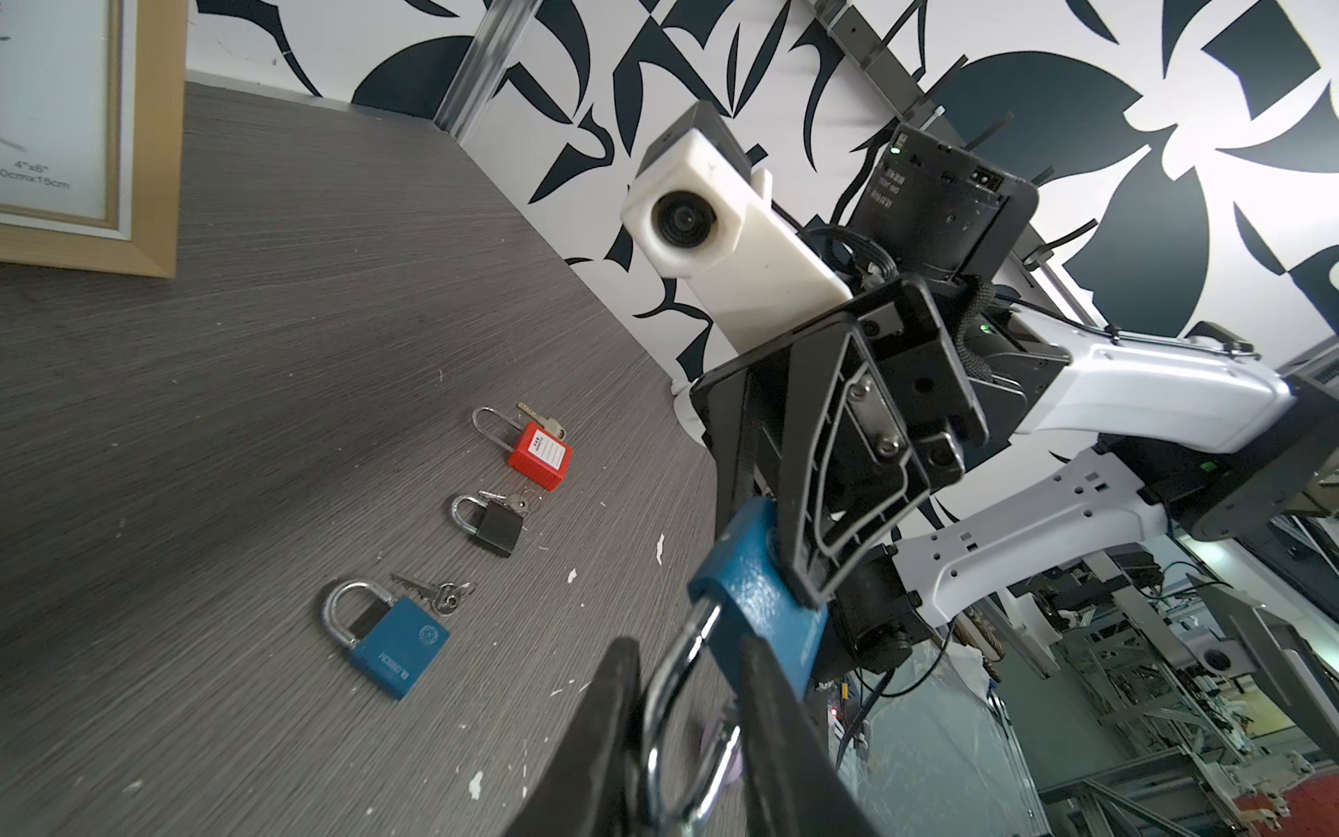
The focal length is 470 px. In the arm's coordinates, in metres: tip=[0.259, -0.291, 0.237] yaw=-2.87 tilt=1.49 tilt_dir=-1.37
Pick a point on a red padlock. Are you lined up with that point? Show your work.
Red padlock: pixel (540, 459)
Where the gripper would land, going straight down: (681, 670)
Offset right in the picture ~ 0.012 m (measured in the arm's xy plane; from this camera angle, the point appears left of the landing spot)
Offset up in the picture ~ 0.253 m
Picture right, in the arm's axes = (cos(yaw), sin(yaw)) = (cos(-2.87), sin(-2.87)) = (-0.963, -0.268)
Picture up, in the arm's axes = (-sin(yaw), cos(yaw)) = (0.268, -0.963)
Move = offset right * picture right + offset up * picture up = 0.012 * (-0.963, -0.268) + 0.253 * (0.268, -0.963) = (0.056, -0.247) m
Goal = tip + move = (0.259, -0.291) + (0.056, -0.247) = (0.315, -0.538) m
Distance to move = sqrt(0.056**2 + (-0.247)**2) = 0.253 m
Lined up (within 0.02 m)? 0.253 >= 0.02, so no
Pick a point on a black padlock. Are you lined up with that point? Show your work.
Black padlock: pixel (496, 528)
Where the gripper would land, going straight down: (681, 670)
Offset right in the picture ~ 0.002 m
Offset up in the picture ~ 0.184 m
Picture right, in the arm's axes = (cos(yaw), sin(yaw)) = (cos(-2.87), sin(-2.87)) = (-0.963, -0.268)
Picture up, in the arm's axes = (-sin(yaw), cos(yaw)) = (0.268, -0.963)
Move = offset right * picture right + offset up * picture up = 0.002 * (-0.963, -0.268) + 0.184 * (0.268, -0.963) = (0.047, -0.178) m
Goal = tip + move = (0.259, -0.291) + (0.047, -0.178) = (0.306, -0.469) m
Distance to move = sqrt(0.047**2 + (-0.178)**2) = 0.184 m
Lined up (within 0.02 m)? 0.184 >= 0.02, so no
